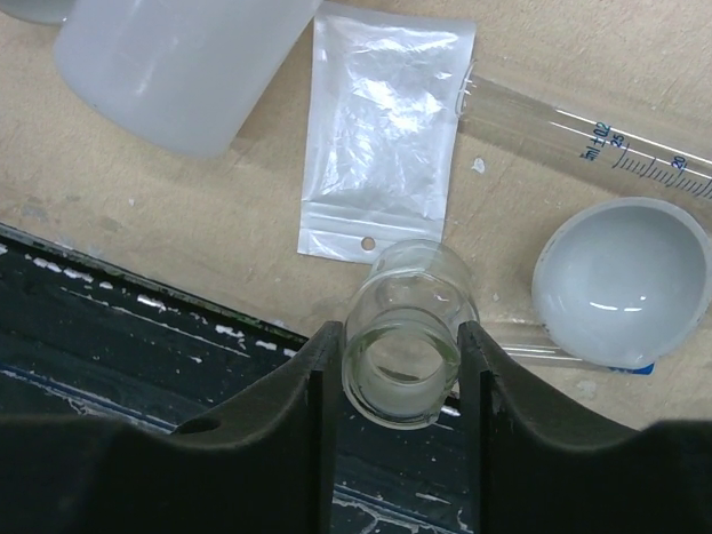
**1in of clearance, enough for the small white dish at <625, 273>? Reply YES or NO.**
NO

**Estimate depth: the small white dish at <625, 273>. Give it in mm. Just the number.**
187

